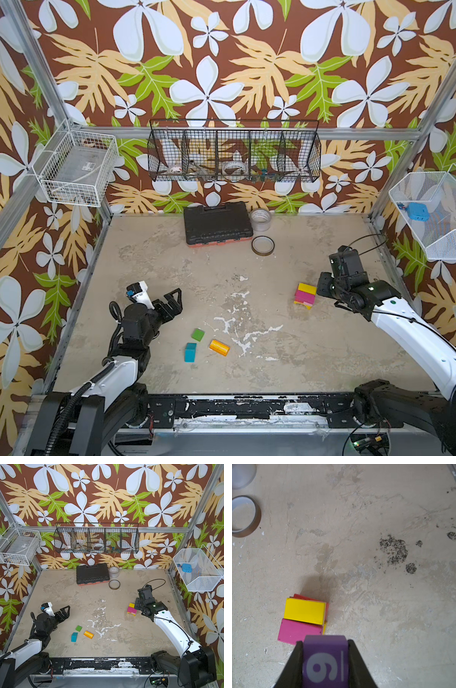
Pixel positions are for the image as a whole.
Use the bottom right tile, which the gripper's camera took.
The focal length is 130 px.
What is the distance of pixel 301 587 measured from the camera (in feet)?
0.802

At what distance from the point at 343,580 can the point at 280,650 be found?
168 mm

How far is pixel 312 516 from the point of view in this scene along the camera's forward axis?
27.4 centimetres

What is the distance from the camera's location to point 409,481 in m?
0.297

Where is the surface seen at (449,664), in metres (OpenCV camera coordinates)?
(0.161, 0.129, 0.233)

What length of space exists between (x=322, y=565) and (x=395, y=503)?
0.629ft

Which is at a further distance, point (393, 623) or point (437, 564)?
point (437, 564)

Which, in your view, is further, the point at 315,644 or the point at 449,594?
the point at 449,594

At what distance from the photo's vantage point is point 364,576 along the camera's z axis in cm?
25.3

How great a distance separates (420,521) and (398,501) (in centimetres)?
5.6

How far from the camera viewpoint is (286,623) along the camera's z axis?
0.571 feet

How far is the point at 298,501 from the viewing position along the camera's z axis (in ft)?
0.922

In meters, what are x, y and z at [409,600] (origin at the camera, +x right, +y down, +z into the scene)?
(0.111, 0.041, 0.248)

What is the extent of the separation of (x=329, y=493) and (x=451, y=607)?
0.307m

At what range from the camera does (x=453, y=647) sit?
238mm

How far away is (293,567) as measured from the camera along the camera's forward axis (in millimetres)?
251

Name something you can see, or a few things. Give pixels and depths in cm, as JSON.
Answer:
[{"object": "tower", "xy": [304, 614], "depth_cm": 17.8}, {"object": "purple cube", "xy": [324, 668], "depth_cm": 6.9}]

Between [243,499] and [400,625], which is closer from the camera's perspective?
[400,625]
